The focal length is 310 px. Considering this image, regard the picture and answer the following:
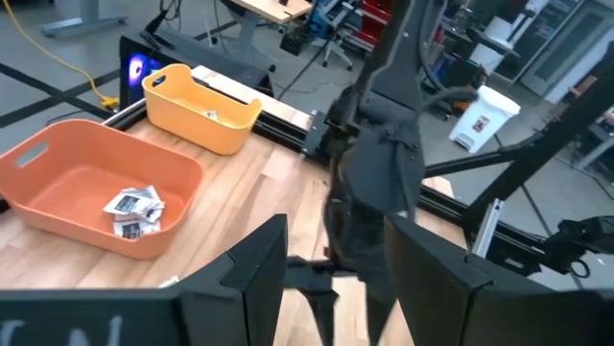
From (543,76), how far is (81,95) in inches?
233.21

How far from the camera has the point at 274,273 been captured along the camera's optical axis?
3.24 inches

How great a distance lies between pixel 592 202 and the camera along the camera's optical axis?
362.0 centimetres

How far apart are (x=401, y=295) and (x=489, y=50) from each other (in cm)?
431.9

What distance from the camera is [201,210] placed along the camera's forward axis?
48.6 centimetres

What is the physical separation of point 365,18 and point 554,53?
10.633 ft

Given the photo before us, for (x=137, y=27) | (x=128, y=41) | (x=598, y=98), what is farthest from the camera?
(x=137, y=27)

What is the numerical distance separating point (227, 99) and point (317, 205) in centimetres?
29.3

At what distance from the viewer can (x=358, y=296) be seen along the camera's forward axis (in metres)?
0.478

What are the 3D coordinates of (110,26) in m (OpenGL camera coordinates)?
(-1.587, 1.191, -2.453)

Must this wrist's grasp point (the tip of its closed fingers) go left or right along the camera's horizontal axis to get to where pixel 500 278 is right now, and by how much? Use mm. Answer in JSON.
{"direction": "right", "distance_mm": 29}

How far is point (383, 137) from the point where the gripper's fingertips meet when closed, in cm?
15.5

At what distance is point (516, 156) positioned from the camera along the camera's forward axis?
600 mm

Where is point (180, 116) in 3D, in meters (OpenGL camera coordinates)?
(-0.228, 0.104, -0.548)

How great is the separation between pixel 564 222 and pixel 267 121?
2.484 feet

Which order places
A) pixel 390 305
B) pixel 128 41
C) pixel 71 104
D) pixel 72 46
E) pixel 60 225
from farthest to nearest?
1. pixel 72 46
2. pixel 71 104
3. pixel 128 41
4. pixel 60 225
5. pixel 390 305

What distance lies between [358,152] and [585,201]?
459.9 centimetres

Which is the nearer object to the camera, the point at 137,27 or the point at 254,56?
the point at 137,27

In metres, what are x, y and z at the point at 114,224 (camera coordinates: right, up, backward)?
(-0.259, -0.064, -0.409)

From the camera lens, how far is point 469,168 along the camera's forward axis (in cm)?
63.3

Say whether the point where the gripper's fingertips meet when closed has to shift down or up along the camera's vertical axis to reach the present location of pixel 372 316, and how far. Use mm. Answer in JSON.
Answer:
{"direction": "down", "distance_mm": 136}

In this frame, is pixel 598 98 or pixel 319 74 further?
pixel 319 74

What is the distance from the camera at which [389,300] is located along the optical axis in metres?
0.325

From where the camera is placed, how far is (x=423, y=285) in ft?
0.252

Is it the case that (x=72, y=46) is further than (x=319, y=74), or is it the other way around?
(x=319, y=74)

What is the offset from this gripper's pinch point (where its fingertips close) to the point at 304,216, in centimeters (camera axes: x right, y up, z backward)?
(-1.9, -5.5, -45.1)

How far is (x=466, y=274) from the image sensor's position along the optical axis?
2.52 inches
